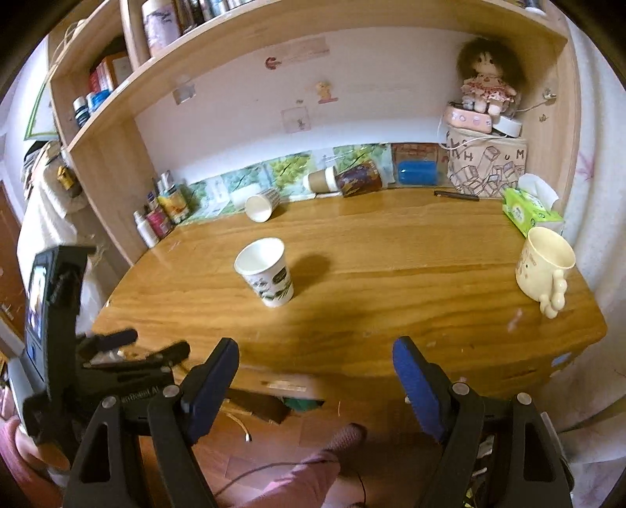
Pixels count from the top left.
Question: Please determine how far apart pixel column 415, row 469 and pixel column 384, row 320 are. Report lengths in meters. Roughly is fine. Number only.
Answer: 0.79

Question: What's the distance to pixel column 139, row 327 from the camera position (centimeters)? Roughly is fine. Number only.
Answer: 41

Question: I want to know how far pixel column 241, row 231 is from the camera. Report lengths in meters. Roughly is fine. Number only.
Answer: 0.58

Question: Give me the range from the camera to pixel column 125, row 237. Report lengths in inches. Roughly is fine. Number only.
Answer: 23

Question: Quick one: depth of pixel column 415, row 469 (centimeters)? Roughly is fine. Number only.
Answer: 63

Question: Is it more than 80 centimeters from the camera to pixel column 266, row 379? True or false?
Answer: False.

